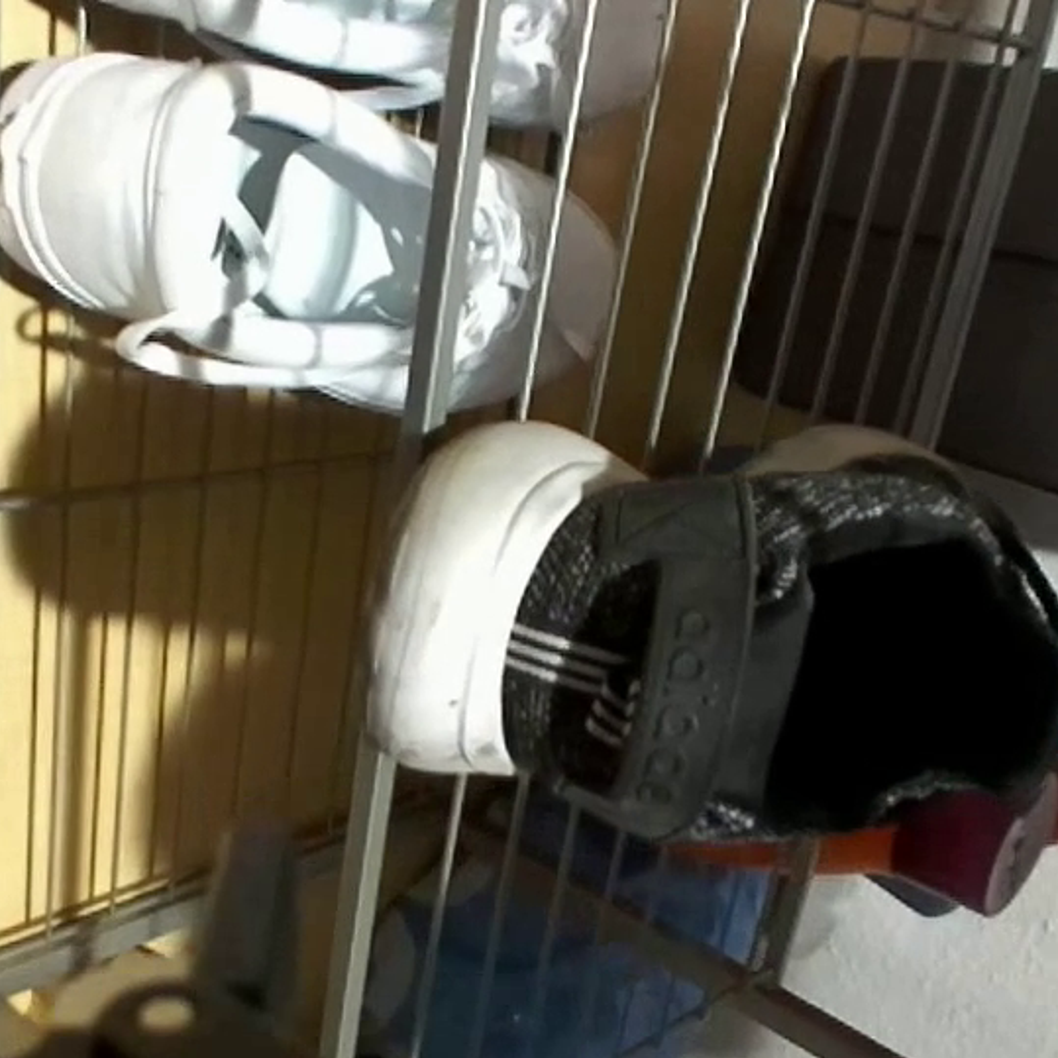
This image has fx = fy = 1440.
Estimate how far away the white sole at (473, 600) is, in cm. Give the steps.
True size ≈ 9.8 cm
Endpoints: (403, 765), (550, 424)
Size in the image = √((550 - 403)² + (765 - 424)²) = 371 px
Distance = focal length × true size / size in the image = 1440 × 9.8 / 371 = 38.0 cm
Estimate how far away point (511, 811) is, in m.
0.780
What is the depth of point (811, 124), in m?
0.838
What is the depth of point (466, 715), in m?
0.369
